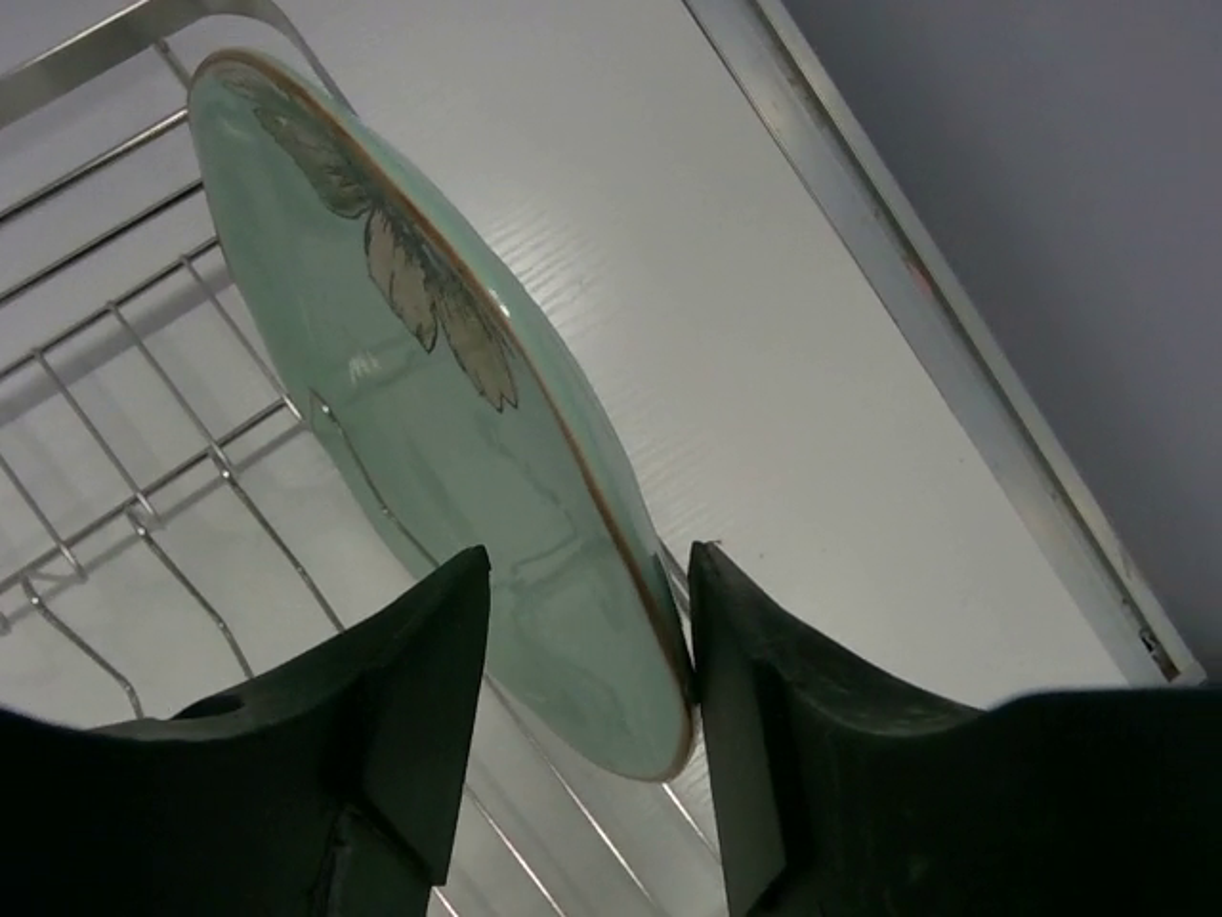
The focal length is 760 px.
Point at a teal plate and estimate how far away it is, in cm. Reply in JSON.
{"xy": [455, 415], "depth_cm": 18.5}
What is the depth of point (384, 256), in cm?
17.0
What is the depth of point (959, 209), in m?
0.346
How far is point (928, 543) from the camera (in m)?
0.331
